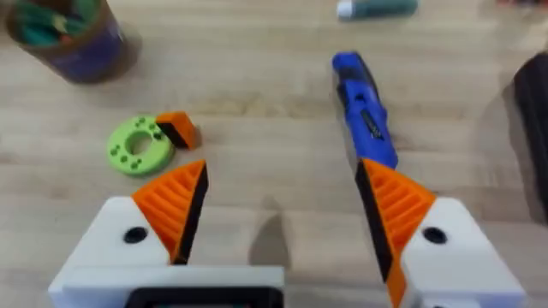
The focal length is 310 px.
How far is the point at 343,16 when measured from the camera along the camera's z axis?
51.8cm

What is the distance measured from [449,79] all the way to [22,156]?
0.637 meters

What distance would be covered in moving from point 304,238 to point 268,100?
0.207 m

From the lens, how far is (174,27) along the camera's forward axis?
54.1 cm

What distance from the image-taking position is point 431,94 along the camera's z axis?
1.515ft

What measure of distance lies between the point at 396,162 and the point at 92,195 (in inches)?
15.70

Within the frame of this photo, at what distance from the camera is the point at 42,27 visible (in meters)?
0.439

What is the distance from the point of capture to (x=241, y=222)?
0.397 m

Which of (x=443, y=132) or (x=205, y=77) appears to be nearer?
(x=443, y=132)

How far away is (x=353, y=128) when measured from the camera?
40.9 centimetres

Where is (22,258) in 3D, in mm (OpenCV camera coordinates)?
(-321, 138, 393)

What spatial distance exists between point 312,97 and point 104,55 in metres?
0.313

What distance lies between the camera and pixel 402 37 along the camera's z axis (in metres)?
0.511

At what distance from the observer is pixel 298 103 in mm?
465

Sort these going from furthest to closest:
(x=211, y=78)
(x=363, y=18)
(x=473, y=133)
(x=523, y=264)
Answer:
(x=363, y=18), (x=211, y=78), (x=473, y=133), (x=523, y=264)

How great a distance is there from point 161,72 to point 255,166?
0.744 ft

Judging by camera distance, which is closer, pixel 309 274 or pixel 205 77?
pixel 309 274

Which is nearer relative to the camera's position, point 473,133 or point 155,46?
point 473,133

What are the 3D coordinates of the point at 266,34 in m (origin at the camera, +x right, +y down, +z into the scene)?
(-0.019, -0.193, 0.525)

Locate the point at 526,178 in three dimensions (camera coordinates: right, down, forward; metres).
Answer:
(0.320, 0.037, 0.404)

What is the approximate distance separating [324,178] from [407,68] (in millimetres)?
224

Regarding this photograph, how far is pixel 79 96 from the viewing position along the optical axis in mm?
488

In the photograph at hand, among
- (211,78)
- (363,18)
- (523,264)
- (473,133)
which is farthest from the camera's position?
(363,18)
